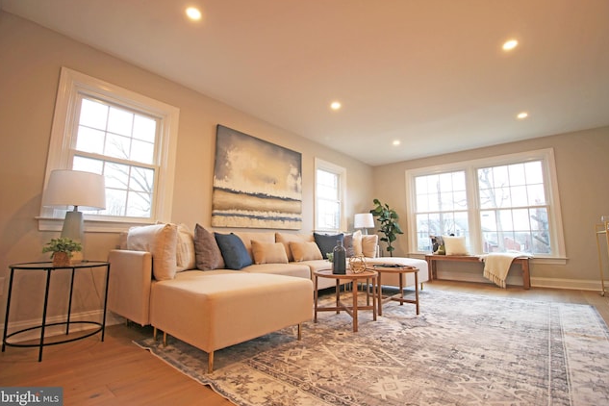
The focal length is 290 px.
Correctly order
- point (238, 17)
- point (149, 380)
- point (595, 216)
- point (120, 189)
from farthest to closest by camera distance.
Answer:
point (595, 216) > point (120, 189) > point (238, 17) > point (149, 380)

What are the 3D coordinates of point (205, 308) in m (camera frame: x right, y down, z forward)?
(-0.56, 0.59, 1.61)

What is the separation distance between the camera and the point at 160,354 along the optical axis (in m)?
1.87

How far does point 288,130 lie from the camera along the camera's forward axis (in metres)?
4.70

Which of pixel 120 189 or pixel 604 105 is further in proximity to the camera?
pixel 604 105

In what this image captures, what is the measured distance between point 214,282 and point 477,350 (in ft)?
6.07

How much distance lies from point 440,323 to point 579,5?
2.77 metres

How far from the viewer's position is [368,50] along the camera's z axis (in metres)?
2.72

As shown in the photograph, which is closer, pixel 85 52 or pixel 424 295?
pixel 85 52

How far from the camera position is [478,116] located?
4.19 metres

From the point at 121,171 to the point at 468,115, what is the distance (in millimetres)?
4493

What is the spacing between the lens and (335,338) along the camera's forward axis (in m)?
2.19

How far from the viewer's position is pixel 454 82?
10.7 feet

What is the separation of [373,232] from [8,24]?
20.4 feet

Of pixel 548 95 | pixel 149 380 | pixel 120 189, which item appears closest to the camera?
pixel 149 380

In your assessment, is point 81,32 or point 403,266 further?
point 403,266

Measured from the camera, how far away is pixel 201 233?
2863mm

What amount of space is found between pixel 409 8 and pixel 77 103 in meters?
2.95

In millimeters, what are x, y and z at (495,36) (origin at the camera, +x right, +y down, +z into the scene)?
(1675, -1461, 2513)

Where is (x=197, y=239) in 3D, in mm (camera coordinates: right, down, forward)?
(-1062, 359, 2845)

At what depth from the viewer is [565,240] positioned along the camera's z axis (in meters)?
4.73

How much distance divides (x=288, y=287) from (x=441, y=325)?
1482 mm

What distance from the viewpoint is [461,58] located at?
283 centimetres
